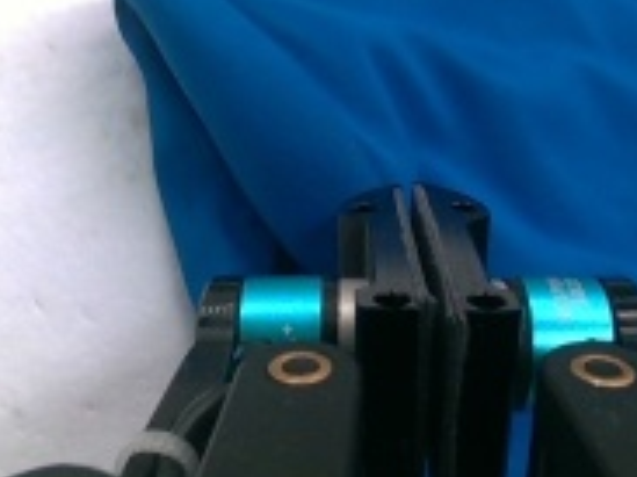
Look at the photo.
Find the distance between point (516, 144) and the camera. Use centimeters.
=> That's 14.5 centimeters.
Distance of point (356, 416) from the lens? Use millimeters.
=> Depth: 68 millimeters.
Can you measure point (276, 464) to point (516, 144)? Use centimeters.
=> My estimate is 10.0 centimeters.
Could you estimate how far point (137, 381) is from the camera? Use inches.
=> The depth is 4.6 inches.
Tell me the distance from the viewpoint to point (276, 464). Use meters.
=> 0.061 meters from the camera.
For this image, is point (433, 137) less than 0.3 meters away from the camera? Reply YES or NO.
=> YES
